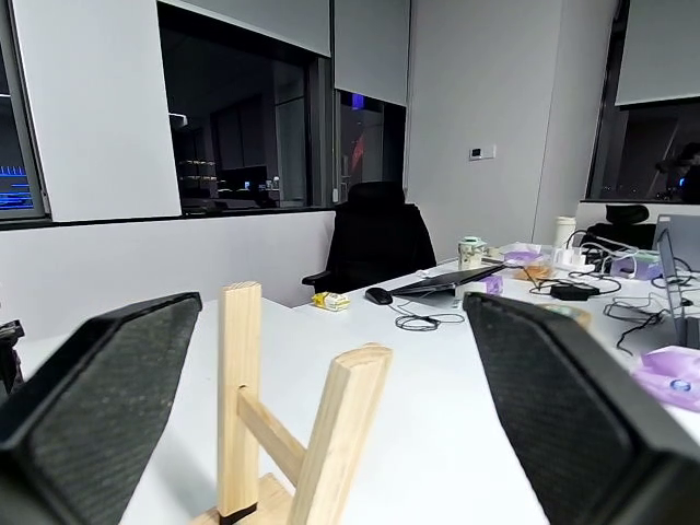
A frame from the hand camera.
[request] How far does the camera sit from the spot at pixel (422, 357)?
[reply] Around 65.3 centimetres.
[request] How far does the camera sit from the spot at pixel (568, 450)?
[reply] Around 5.9 centimetres.
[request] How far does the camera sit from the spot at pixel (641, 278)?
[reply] Around 114.2 centimetres.
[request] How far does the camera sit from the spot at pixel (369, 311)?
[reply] Around 89.9 centimetres.
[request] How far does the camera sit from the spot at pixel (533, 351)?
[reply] Around 6.8 centimetres.
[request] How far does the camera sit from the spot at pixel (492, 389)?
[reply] Around 8.4 centimetres.
